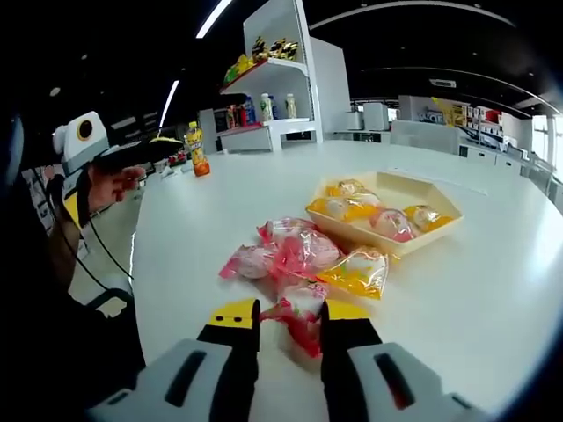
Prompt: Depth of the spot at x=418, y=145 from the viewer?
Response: 82.4 centimeters

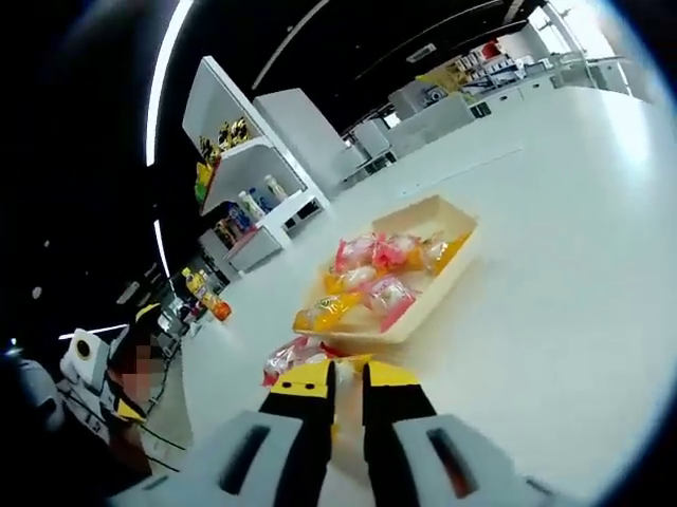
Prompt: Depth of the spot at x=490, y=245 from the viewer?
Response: 17.0 centimeters

